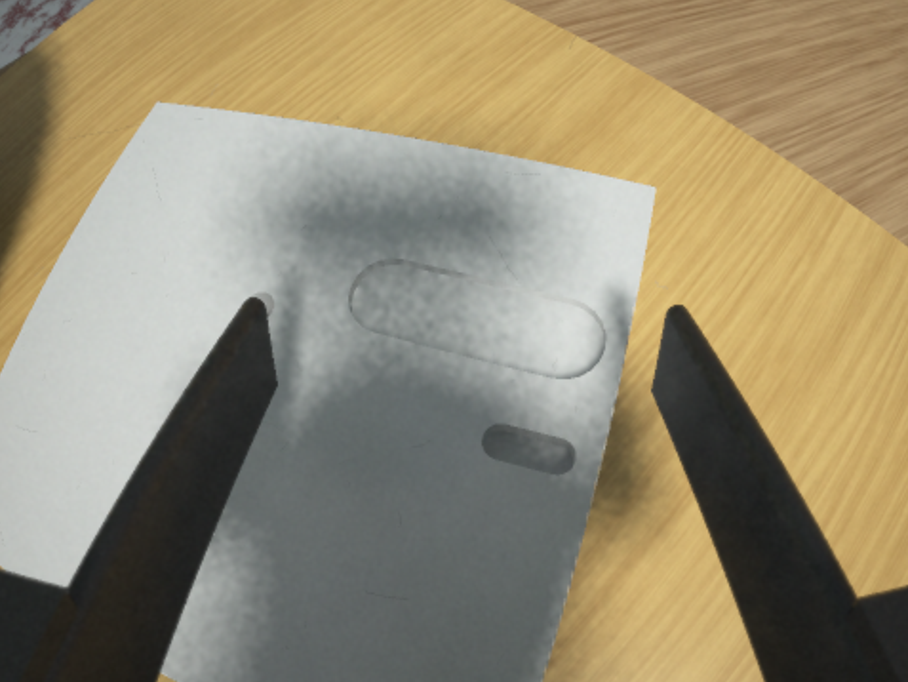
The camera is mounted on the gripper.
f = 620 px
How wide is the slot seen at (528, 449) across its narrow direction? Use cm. 0.9 cm
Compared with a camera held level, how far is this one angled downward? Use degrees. 67 degrees
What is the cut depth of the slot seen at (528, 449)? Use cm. 0.7 cm
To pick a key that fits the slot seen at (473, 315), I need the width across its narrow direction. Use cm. 2.1 cm
